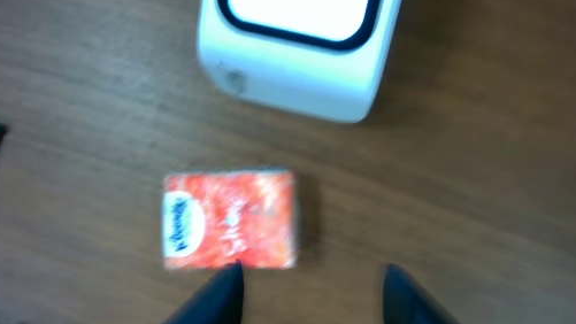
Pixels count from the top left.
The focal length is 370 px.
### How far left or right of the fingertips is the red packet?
The horizontal offset in the image from the tool tip to the red packet is 4.5 centimeters left.

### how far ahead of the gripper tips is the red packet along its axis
Projected onto the approach axis, the distance from the fingertips to the red packet comes to 9.2 centimeters.

